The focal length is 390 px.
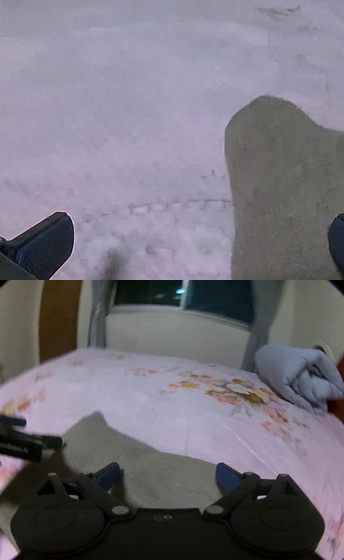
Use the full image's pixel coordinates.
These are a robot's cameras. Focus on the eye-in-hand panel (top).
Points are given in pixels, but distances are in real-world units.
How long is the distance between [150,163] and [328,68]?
201 mm

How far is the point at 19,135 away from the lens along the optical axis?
0.958ft

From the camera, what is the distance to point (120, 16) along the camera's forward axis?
457 mm

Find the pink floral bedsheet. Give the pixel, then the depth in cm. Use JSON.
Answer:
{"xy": [109, 75], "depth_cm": 35.2}

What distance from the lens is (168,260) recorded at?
200mm

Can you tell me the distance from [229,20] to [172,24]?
0.066 meters

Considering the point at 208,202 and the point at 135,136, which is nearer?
the point at 208,202

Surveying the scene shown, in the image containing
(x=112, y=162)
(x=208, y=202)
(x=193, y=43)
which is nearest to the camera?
(x=208, y=202)

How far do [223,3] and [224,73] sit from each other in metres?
0.175

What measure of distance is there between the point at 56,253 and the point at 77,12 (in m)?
0.415

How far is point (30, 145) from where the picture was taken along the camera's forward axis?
0.926 ft

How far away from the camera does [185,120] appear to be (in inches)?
11.61

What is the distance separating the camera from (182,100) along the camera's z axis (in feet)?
1.035

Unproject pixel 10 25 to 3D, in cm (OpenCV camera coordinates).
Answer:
(-21.6, -14.8, 47.1)

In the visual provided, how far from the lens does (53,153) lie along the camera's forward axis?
273 mm

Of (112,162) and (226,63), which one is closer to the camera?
(112,162)

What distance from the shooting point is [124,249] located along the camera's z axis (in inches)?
8.13

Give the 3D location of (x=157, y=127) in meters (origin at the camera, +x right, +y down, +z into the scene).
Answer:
(-0.011, -0.009, 0.290)
